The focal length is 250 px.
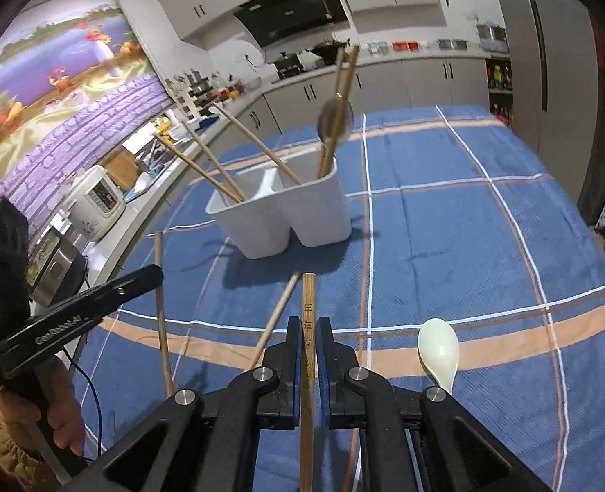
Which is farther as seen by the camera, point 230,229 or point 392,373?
point 230,229

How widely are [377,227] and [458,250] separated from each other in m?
0.103

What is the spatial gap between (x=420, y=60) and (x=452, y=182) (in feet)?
6.301

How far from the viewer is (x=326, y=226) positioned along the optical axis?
0.917ft

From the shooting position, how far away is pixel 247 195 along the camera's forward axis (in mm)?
324

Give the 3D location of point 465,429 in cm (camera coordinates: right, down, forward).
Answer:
(4.7, 5.2, 4.6)

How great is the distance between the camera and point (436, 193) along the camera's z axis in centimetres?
29.9

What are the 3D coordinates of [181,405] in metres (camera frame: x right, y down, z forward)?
(-0.037, 0.048, 0.059)

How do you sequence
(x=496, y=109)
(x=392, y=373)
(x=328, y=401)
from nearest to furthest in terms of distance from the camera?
(x=328, y=401) → (x=392, y=373) → (x=496, y=109)

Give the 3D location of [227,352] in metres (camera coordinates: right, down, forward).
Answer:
(-0.083, 0.116, 0.250)

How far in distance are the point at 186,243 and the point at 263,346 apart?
0.920 ft

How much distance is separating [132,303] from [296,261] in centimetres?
32.3

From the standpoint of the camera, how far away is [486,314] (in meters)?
0.177

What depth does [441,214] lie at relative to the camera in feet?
0.894

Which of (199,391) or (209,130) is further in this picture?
(209,130)

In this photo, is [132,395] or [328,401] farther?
[132,395]

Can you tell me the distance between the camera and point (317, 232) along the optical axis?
28.8 cm

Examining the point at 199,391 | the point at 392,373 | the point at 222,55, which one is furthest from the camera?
the point at 222,55

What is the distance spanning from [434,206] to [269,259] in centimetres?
22.4

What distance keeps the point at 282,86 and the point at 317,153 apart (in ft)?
6.557

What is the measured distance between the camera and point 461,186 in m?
0.290

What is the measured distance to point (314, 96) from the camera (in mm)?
1871

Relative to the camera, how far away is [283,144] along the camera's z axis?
1.918 ft
